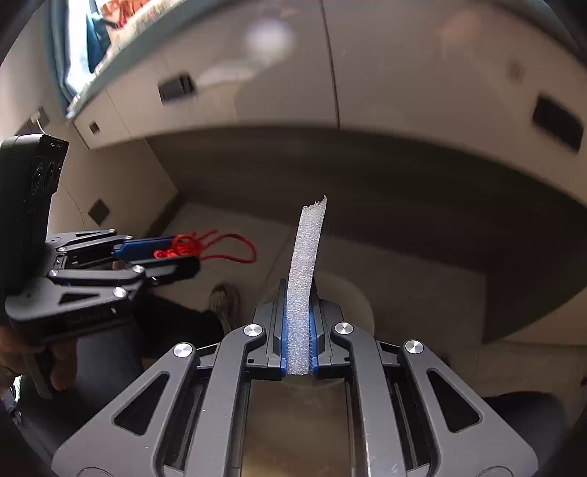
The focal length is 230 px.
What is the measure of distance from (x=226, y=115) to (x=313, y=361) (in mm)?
280

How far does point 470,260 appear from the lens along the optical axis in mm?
591

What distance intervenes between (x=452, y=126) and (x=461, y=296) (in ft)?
2.242

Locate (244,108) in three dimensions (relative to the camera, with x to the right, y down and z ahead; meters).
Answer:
(-0.059, -0.144, 0.233)

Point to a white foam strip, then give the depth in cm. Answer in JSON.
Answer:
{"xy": [304, 264], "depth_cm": 9.2}

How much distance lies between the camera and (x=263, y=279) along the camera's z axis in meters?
0.781

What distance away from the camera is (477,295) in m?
0.570

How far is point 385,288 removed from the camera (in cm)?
67.8

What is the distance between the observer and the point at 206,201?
1.040 metres

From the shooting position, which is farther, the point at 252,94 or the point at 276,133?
the point at 276,133

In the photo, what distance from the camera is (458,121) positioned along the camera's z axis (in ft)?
0.472

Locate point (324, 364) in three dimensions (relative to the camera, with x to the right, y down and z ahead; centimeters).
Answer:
(1.0, 4.4, 6.6)

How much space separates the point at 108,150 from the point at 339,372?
1.066 metres

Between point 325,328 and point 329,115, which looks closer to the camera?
point 325,328

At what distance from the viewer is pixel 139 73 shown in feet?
0.723

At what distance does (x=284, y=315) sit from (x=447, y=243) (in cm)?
69.3

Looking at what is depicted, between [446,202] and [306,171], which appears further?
[306,171]

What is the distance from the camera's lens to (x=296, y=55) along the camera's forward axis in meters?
0.160
